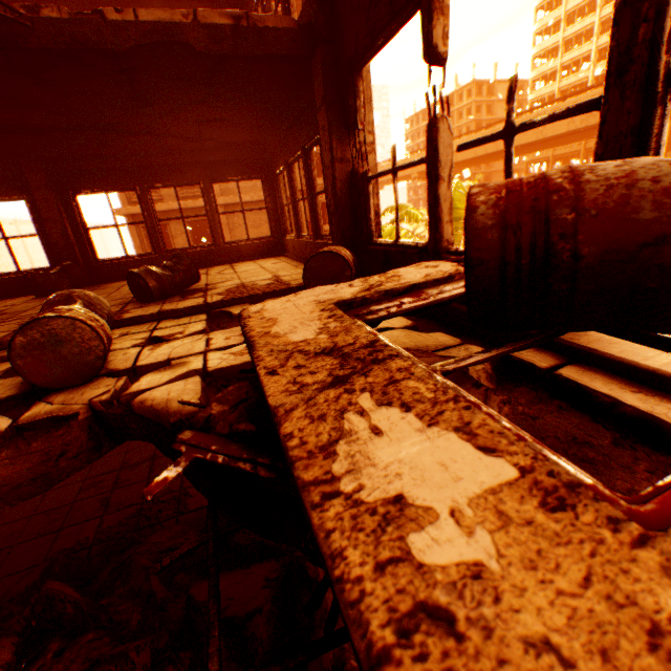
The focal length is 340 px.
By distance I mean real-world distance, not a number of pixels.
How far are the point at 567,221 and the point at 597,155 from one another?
1028 mm

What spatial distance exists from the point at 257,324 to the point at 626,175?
4.52 ft

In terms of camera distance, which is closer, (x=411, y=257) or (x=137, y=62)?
(x=411, y=257)

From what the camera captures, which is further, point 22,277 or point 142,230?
point 142,230

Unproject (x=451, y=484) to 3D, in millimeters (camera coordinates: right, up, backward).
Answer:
(216, -279, -626)

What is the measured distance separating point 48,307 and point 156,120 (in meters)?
4.09

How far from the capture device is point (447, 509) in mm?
583

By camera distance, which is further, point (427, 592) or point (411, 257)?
point (411, 257)

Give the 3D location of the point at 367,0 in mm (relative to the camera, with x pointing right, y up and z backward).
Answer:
(289, 3028, -3033)

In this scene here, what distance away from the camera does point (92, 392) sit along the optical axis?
7.58 ft

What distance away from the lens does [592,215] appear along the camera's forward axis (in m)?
0.91

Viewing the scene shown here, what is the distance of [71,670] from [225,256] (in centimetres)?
765

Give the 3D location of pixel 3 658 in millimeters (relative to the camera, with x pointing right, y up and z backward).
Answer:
(-2618, -2551, -2646)

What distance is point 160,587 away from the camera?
11.4 ft

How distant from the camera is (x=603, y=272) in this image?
3.00 ft

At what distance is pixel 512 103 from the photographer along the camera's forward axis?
2.02 metres

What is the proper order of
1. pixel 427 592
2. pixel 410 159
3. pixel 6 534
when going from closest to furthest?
pixel 427 592
pixel 6 534
pixel 410 159

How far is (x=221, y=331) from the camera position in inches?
128

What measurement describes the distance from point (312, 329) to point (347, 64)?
143 inches

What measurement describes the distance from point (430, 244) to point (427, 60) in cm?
134

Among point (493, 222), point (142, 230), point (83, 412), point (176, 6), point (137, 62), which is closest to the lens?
point (493, 222)

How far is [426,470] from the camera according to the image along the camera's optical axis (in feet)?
2.19

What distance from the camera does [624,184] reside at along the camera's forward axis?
902 millimetres
